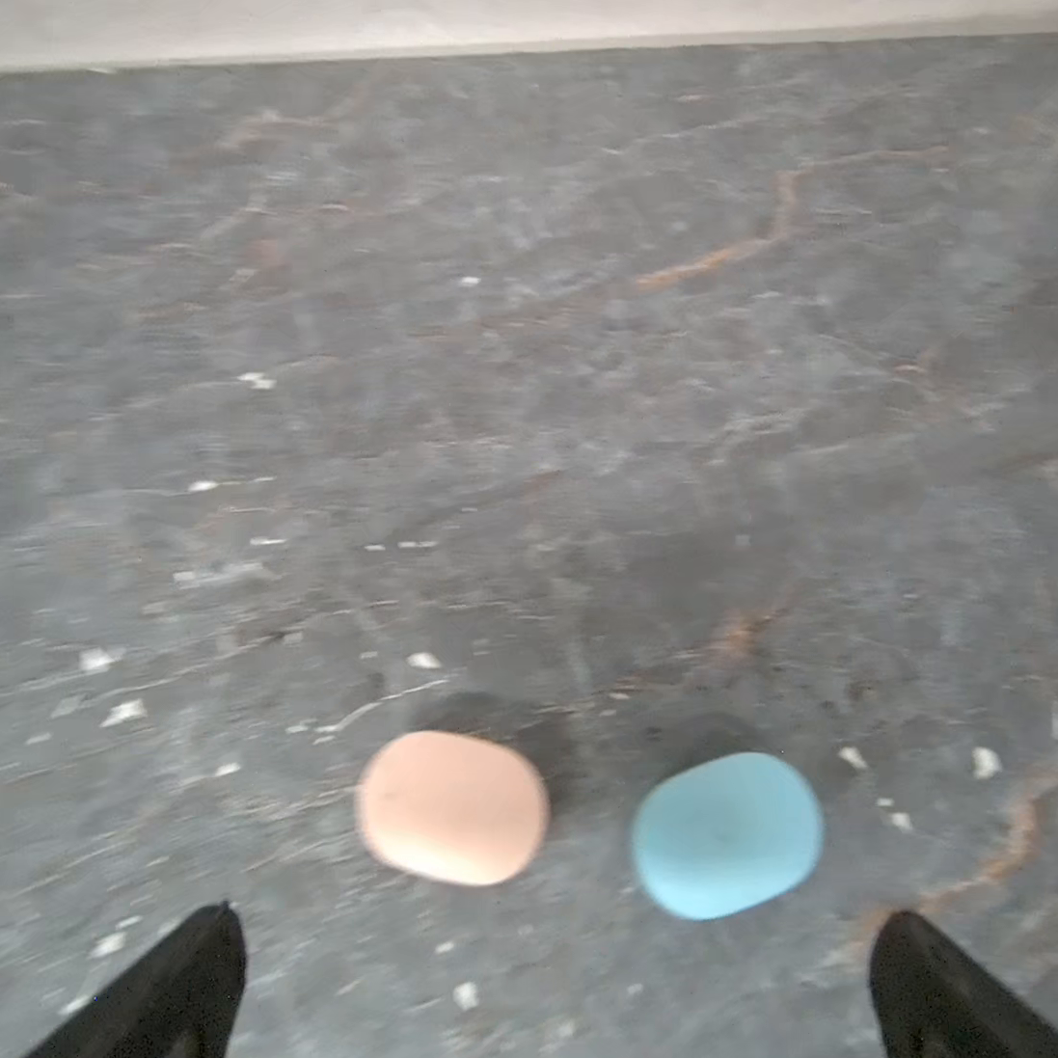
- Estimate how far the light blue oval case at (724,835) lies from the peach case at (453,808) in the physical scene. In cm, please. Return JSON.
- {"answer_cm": 8.6}
